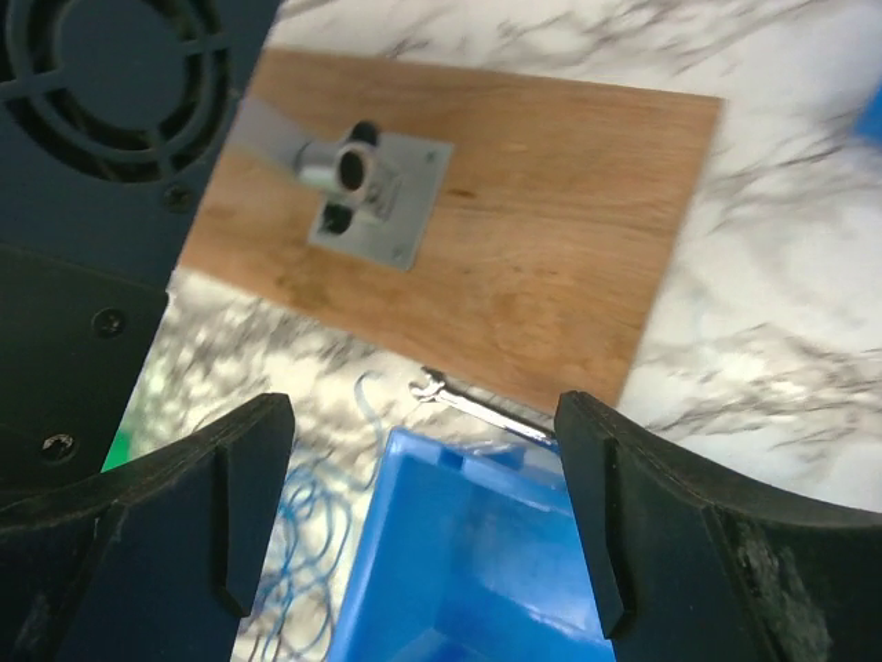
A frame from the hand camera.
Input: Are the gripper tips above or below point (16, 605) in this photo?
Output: Above
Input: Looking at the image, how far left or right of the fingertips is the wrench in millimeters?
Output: Right by 1 millimeter
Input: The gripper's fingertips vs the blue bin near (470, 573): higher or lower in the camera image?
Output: Higher
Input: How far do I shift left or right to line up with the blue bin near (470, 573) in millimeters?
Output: Right by 24 millimeters
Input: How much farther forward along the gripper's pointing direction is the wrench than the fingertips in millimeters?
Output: Roughly 139 millimeters
